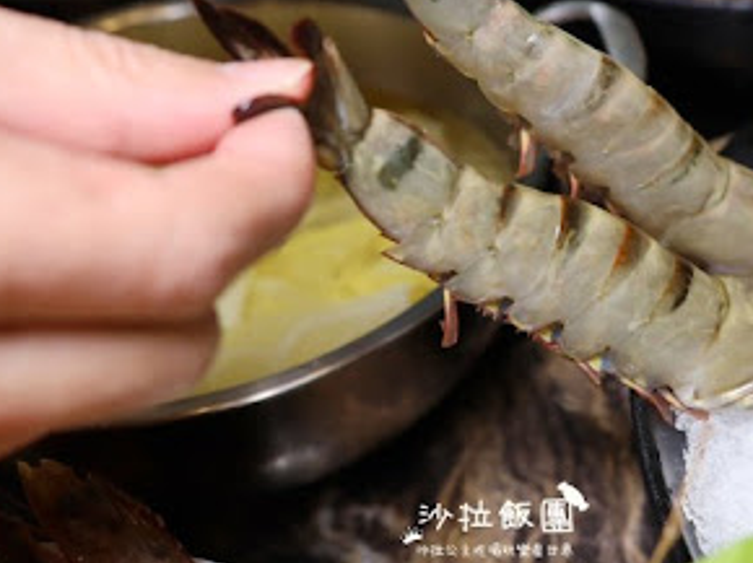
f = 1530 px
sensor-to-stainless steel pot distance (meters) = 0.331
depth reading for the raw tiger prawn seen at (601, 265) (meters) = 0.339
